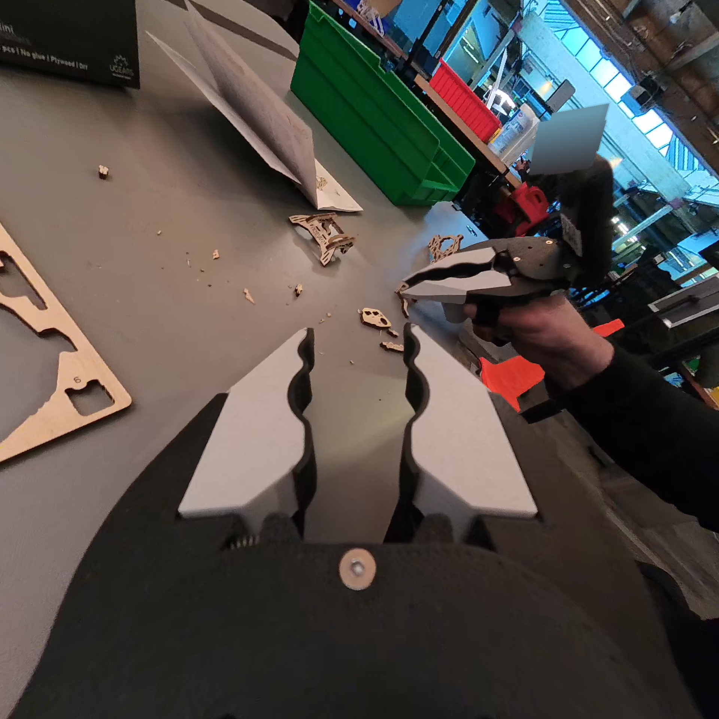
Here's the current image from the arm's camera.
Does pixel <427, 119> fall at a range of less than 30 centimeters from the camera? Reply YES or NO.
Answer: NO.
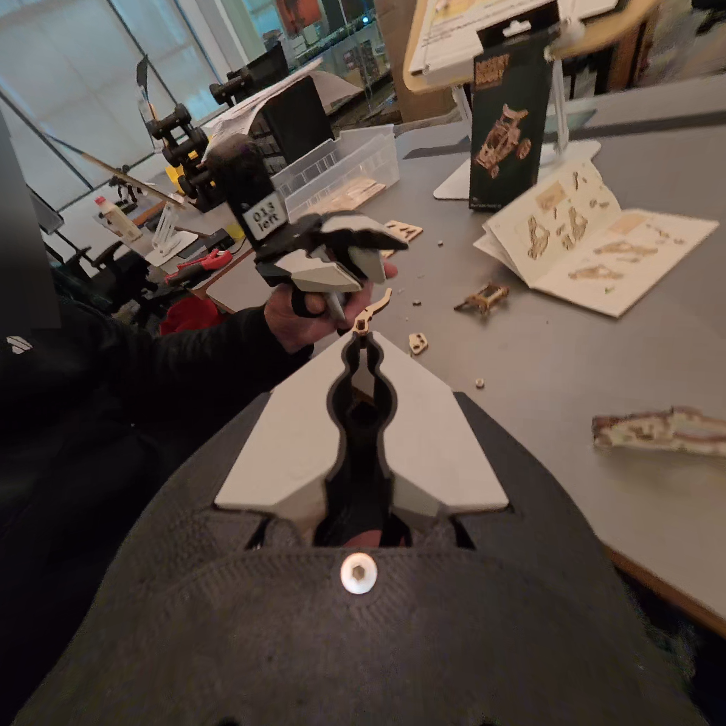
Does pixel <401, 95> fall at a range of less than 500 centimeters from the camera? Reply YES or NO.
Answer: YES.
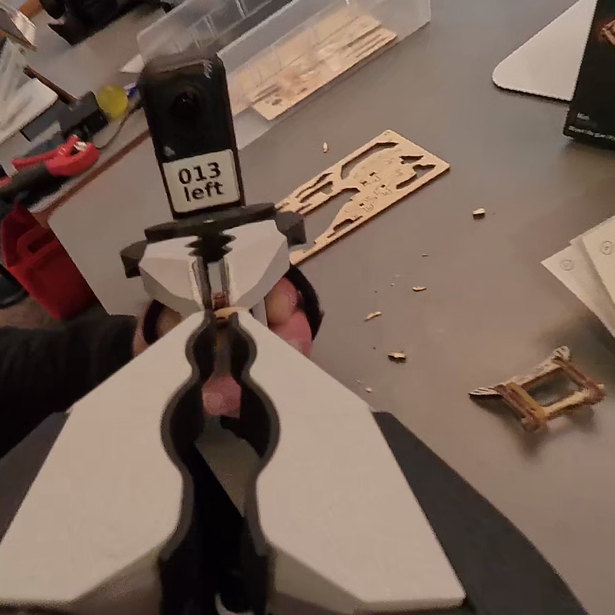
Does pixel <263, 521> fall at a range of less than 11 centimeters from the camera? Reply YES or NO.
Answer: YES.
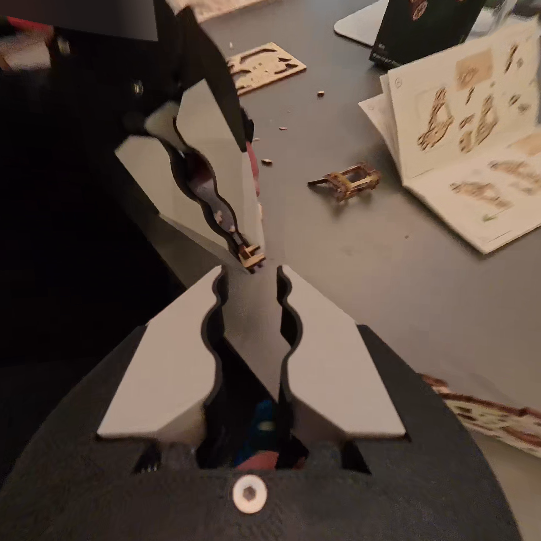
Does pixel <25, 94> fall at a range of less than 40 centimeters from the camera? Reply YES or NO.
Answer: YES.
